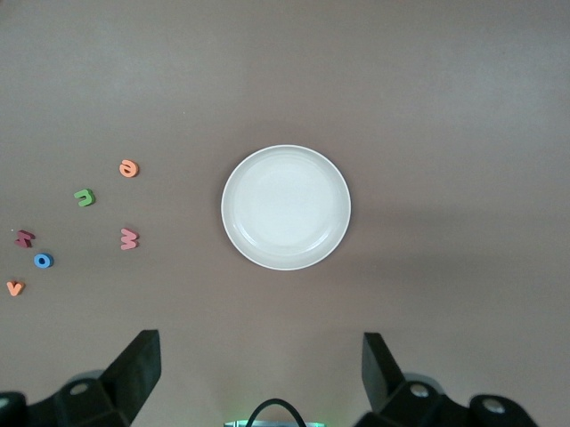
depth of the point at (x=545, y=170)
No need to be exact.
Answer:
Around 55 centimetres.
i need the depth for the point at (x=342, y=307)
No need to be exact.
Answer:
Around 60 centimetres.
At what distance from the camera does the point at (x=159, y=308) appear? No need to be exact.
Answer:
Around 59 centimetres.
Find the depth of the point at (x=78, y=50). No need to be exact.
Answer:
Around 49 centimetres.
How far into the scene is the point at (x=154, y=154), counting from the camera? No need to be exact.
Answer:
Around 53 centimetres.
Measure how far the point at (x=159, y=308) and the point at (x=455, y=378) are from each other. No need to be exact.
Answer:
Around 56 centimetres.
